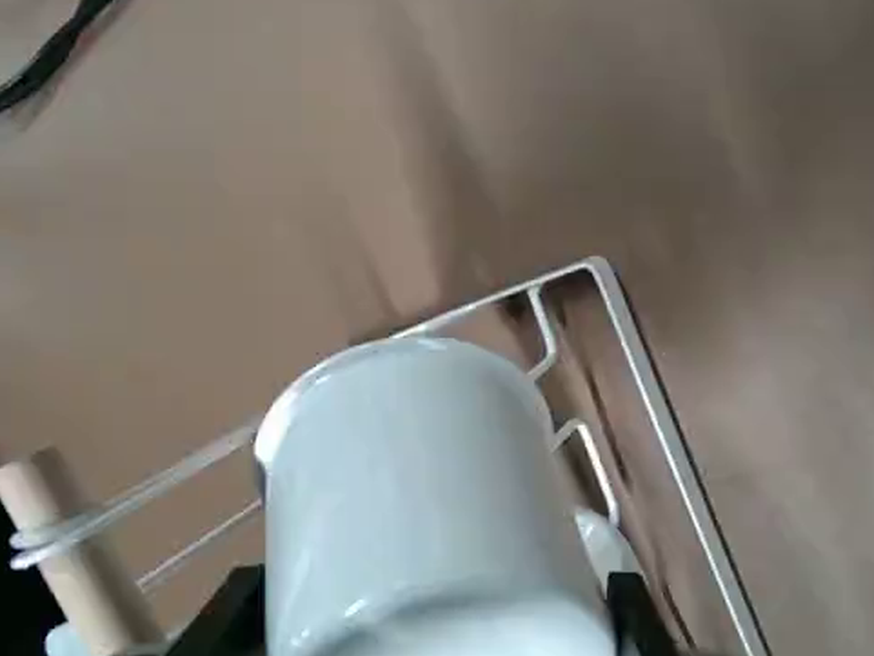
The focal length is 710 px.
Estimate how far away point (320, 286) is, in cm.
31.3
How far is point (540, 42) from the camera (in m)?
0.236
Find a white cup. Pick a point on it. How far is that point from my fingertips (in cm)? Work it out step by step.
Where the fingertips would meet: at (442, 591), depth ≈ 15.6 cm
White cup: at (427, 569), depth ≈ 11.5 cm
Ahead = object depth - fingertip depth = 11.5 - 15.6 = -4.1 cm
Right of the fingertips ≈ 0.0 cm
Down from the fingertips ≈ -1.7 cm
Straight-line distance = √(ahead² + right² + down²) = √((-4.1)² + 0.0² + (-1.7)²) = 4.4 cm
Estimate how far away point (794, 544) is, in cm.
24.9
